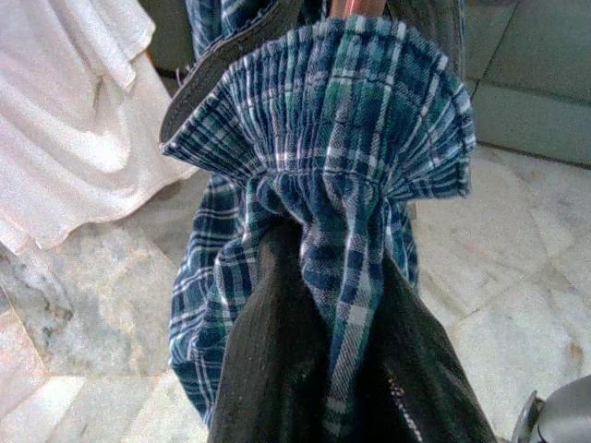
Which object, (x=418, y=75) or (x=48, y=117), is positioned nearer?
(x=418, y=75)

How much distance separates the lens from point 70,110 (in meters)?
0.666

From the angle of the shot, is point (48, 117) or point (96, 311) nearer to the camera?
point (48, 117)

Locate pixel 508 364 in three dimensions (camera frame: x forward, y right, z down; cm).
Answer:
(73.2, 41.5, 28.5)

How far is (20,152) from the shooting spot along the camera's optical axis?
2.250 ft

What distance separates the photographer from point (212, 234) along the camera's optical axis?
14.1 cm

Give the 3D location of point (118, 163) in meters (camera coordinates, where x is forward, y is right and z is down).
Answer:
(0.781, -0.378, -0.119)

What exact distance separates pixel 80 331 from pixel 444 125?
0.900 meters

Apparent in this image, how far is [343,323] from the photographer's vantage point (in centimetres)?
5.7

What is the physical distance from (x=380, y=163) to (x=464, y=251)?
88.8 centimetres

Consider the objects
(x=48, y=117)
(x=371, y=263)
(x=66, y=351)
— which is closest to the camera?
(x=371, y=263)

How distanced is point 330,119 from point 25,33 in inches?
27.40

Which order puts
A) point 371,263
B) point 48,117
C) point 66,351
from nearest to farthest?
point 371,263, point 48,117, point 66,351

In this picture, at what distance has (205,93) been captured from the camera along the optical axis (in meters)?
0.094

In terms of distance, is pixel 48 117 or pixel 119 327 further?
pixel 119 327

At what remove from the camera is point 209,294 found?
11.2 centimetres

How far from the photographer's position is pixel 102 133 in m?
0.721

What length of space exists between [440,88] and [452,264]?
0.858m

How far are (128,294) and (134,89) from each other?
0.438 m

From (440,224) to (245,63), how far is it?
905 mm

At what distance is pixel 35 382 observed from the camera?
2.400 feet

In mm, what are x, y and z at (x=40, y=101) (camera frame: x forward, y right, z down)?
(632, -440, -202)

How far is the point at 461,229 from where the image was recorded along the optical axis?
0.900 m
